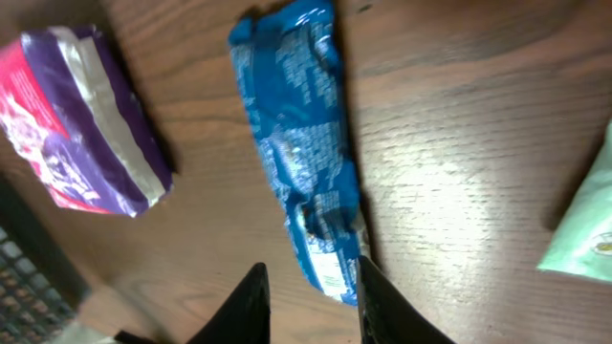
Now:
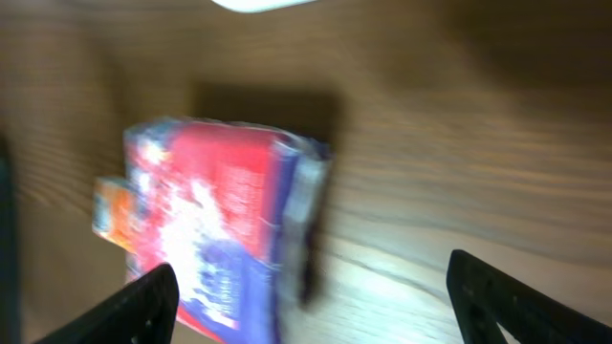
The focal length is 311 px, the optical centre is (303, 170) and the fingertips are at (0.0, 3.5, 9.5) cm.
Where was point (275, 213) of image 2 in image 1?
[55, 96]
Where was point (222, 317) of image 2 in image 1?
[88, 193]
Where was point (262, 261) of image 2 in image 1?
[75, 139]
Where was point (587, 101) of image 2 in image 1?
out of view
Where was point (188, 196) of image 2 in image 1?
[12, 111]
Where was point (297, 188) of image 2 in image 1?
[69, 71]
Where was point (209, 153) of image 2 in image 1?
[1, 69]
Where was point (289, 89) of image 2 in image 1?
out of view
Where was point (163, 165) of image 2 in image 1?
out of view
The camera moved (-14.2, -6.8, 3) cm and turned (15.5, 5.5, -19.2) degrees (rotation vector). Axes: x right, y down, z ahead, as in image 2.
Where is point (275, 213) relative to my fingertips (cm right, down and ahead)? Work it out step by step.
In image 1: (55, 96)
Lens distortion: small
With the camera's turn undone = (55, 96) rotated by (-15.5, -5.5, 19.2) degrees = (47, 95)
Shift in x = 47 − 275 = -228 px
Pixels from centre = 47 − 303 = -256 px
Depth = (focal length × move right − pixels from centre × move ahead) / shift = (311 × (-14.2) − (-256) × 3) / (-228) = (-4416.2 − (-768)) / (-228) = -3648.2 / (-228) = 16.0 cm
Right of the camera = (x − centre x) × depth / focal length = (275 − 303) × 16.0 / 311 = -1.4 cm
Down from the camera = (y − centre y) × depth / focal length = (213 − 170) × 16.0 / 311 = 2.2 cm
Offset = (right, down, depth) − fingertips = (-1.4, 2.2, 16.0) − (0.0, 3.5, 9.5) = (-1.4, -1.3, 6.5) cm
Is that point where the fingertips would close? no
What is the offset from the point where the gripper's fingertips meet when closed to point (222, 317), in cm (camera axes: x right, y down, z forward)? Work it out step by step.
In image 1: (88, 193)
Lens distortion: small
With the camera's turn undone = (88, 193) rotated by (-15.5, -5.5, 19.2) degrees = (25, 198)
Shift in x = 25 − 222 = -197 px
Pixels from centre = 25 − 303 = -278 px
Depth = (focal length × move right − pixels from centre × move ahead) / shift = (311 × (-14.2) − (-278) × 3) / (-197) = (-4416.2 − (-834)) / (-197) = -3582.2 / (-197) = 18.2 cm
Right of the camera = (x − centre x) × depth / focal length = (222 − 303) × 18.2 / 311 = -4.7 cm
Down from the camera = (y − centre y) × depth / focal length = (317 − 170) × 18.2 / 311 = 8.6 cm
Offset = (right, down, depth) − fingertips = (-4.7, 8.6, 18.2) − (0.0, 3.5, 9.5) = (-4.7, 5.1, 8.7) cm
Is that point where the fingertips would close? no
